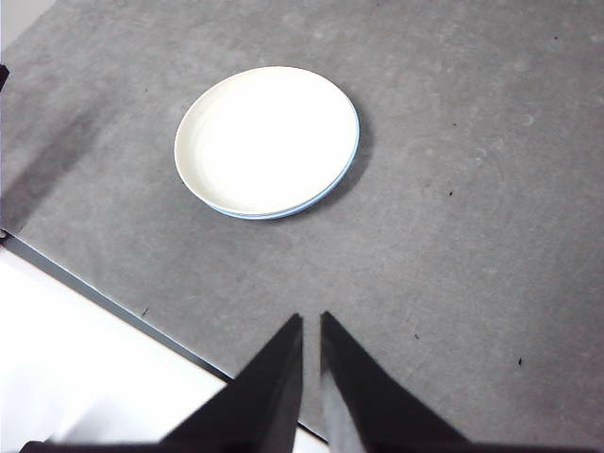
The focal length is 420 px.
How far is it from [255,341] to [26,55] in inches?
25.16

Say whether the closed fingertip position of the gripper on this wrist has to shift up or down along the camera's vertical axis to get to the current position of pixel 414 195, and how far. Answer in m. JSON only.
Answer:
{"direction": "up", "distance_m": 0.060}

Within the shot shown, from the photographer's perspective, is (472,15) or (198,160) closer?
(198,160)

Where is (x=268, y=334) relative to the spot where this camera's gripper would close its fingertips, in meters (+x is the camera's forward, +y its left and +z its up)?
(0.273, 0.039, -0.072)

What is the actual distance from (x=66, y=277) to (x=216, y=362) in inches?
8.37

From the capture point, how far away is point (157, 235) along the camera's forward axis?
18.69 inches

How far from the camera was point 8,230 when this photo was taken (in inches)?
20.53

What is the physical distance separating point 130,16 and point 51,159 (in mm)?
280

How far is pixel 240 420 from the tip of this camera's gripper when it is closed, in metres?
0.053

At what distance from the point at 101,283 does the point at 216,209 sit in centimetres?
14.5

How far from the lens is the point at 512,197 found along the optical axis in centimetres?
40.9

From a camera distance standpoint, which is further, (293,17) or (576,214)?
(293,17)

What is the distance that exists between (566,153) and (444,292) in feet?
0.623

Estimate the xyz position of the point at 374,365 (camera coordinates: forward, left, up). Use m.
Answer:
(0.091, -0.014, -0.030)

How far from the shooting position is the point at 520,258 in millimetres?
382

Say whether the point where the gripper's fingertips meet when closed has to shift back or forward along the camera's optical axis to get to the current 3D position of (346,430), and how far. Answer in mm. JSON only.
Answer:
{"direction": "back", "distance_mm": 39}

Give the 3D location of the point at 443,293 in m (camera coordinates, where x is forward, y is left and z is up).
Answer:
(0.381, -0.119, -0.061)

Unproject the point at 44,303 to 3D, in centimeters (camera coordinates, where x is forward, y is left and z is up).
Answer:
(46.4, 28.7, -8.5)

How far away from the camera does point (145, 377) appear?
401 millimetres

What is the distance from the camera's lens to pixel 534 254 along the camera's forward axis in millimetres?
381

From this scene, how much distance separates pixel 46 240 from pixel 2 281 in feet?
0.215

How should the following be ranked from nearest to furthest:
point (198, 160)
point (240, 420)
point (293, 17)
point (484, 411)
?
point (240, 420), point (484, 411), point (198, 160), point (293, 17)

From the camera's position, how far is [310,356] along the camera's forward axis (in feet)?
1.243

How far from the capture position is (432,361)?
0.357m

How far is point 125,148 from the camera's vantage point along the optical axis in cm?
54.8

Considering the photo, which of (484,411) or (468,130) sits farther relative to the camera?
(468,130)

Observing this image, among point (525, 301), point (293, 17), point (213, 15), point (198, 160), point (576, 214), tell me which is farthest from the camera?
point (213, 15)
